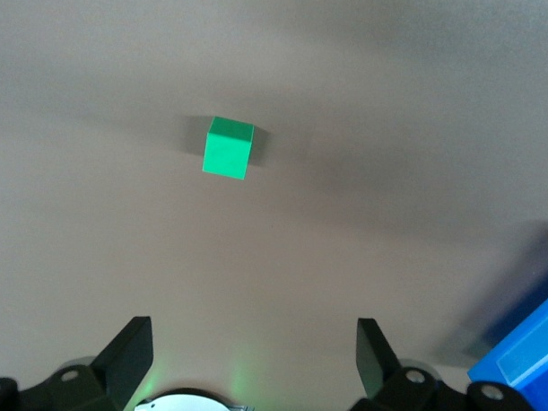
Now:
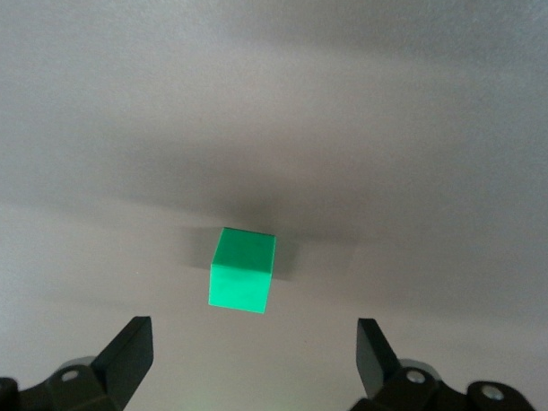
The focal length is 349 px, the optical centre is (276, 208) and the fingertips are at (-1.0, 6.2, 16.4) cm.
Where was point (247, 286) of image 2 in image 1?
[233, 154]
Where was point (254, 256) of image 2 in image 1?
[238, 132]
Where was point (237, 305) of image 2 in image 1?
[224, 170]
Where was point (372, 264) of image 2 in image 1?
[325, 153]
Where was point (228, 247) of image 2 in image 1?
[219, 126]
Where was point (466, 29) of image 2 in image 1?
out of view
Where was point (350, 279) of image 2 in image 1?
[307, 166]
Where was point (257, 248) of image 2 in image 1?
[240, 129]
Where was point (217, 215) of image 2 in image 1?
[211, 106]
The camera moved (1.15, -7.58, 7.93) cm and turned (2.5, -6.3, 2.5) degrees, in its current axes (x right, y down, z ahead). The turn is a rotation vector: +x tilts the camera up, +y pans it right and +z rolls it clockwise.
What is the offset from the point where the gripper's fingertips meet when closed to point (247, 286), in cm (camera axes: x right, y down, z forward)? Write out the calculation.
In image 1: (233, 154)
Lens distortion: small
Corrected for the turn = (233, 154) rotated by (-2.5, 6.3, -2.5) degrees = (270, 171)
Disparity in y = 171 − 286 = -115 px
Pixels from centre = 171 − 208 = -37 px
Depth = (focal length × move down − pixels from centre × move ahead) / disparity = (349 × (-7.58) − (-37) × 7.93) / (-115) = (-2645.42 − (-293.41)) / (-115) = -2352.01 / (-115) = 20.5 cm
Right of the camera = (x − centre x) × depth / focal length = (247 − 276) × 20.5 / 349 = -1.7 cm
Down from the camera = (y − centre y) × depth / focal length = (286 − 208) × 20.5 / 349 = 4.6 cm
Offset = (right, down, depth) − fingertips = (-1.7, 4.6, 20.5) − (-1.0, 6.2, 16.4) = (-0.7, -1.6, 4.1) cm
Between the fingers? no
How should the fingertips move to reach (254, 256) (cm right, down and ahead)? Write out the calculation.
In image 1: (238, 132)
Lens distortion: small
Corrected for the turn = (238, 132) rotated by (-2.5, 6.3, -2.5) degrees = (274, 149)
Disparity in y = 149 − 256 = -107 px
Pixels from centre = 149 − 208 = -59 px
Depth = (focal length × move down − pixels from centre × move ahead) / disparity = (349 × (-7.58) − (-59) × 7.93) / (-107) = (-2645.42 − (-467.87)) / (-107) = -2177.55 / (-107) = 20.4 cm
Right of the camera = (x − centre x) × depth / focal length = (254 − 276) × 20.4 / 349 = -1.3 cm
Down from the camera = (y − centre y) × depth / focal length = (256 − 208) × 20.4 / 349 = 2.8 cm
Offset = (right, down, depth) − fingertips = (-1.3, 2.8, 20.4) − (-1.0, 6.2, 16.4) = (-0.3, -3.4, 4.0) cm
Between the fingers? no
